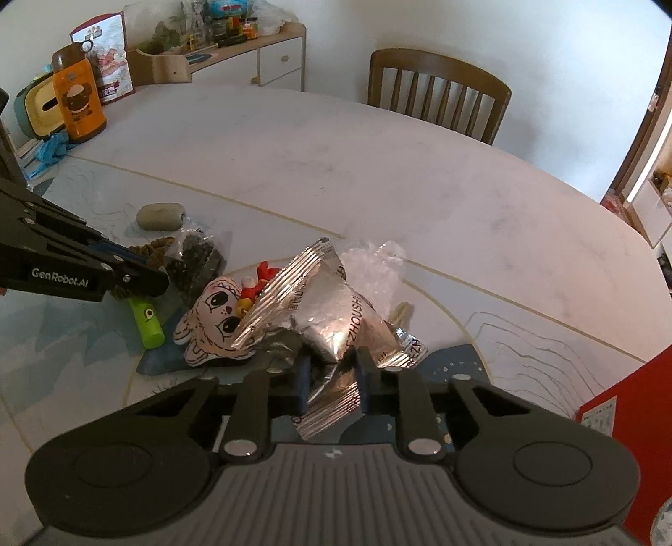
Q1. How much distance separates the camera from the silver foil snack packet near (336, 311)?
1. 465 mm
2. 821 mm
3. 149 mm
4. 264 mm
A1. 3. 149 mm

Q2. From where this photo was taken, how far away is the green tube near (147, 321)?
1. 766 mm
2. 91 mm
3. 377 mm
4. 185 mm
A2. 4. 185 mm

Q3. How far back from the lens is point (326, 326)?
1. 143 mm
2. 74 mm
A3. 1. 143 mm

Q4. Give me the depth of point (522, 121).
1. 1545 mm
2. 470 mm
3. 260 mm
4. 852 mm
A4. 4. 852 mm

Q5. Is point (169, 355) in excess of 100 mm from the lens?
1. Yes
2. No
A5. 1. Yes

